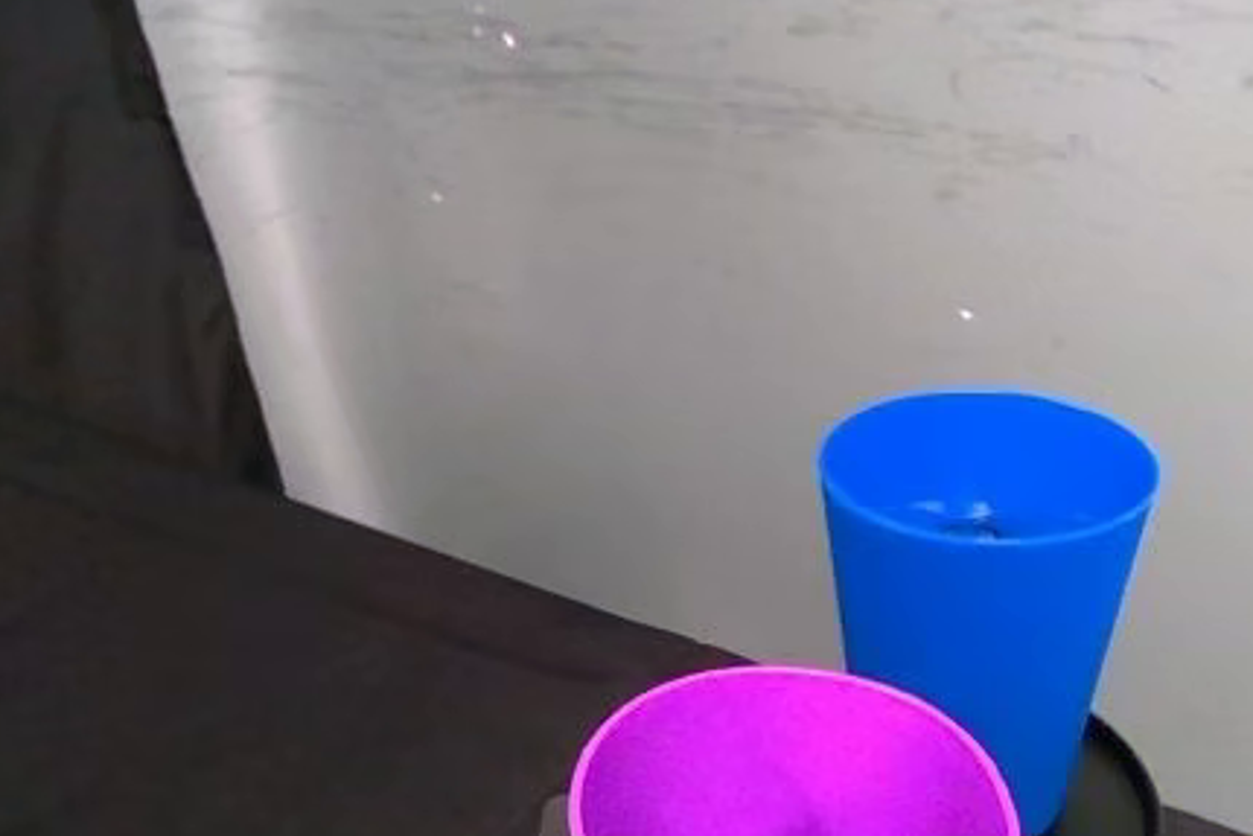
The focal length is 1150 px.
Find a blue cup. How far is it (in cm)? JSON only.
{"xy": [986, 563], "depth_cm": 19.1}
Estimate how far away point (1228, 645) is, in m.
0.648
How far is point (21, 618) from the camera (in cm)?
49.6
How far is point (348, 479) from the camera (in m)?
1.056
